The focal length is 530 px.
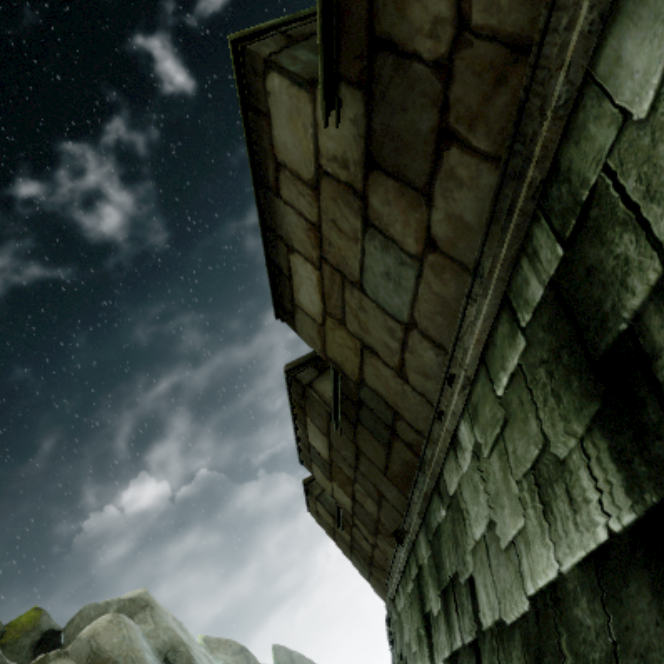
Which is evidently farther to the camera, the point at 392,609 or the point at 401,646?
the point at 392,609

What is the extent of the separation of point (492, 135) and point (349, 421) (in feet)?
11.8

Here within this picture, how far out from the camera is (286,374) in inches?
234

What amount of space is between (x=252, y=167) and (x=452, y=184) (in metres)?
1.78

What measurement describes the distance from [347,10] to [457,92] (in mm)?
609

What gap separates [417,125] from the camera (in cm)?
223

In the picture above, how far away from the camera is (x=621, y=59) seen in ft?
3.98

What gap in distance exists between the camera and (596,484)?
5.27 feet

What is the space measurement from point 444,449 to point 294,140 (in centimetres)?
203

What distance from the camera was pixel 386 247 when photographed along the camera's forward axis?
2.96 m

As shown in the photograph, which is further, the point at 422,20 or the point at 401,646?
the point at 401,646

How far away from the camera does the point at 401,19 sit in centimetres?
195

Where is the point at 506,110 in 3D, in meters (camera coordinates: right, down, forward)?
(0.60, -0.78, 1.87)

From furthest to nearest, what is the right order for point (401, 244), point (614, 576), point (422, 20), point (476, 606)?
point (476, 606)
point (401, 244)
point (422, 20)
point (614, 576)

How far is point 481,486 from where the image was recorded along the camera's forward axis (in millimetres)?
2759

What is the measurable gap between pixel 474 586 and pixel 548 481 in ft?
4.68

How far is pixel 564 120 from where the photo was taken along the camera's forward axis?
1.49 m

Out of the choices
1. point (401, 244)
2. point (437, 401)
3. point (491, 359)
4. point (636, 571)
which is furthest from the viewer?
point (437, 401)

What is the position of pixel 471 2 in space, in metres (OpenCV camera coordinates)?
(0.45, -1.09, 1.72)

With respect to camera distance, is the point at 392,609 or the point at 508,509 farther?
the point at 392,609

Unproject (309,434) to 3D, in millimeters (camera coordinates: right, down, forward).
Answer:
(-307, 1210, 6641)

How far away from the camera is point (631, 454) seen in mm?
1412

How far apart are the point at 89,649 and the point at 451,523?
759 inches
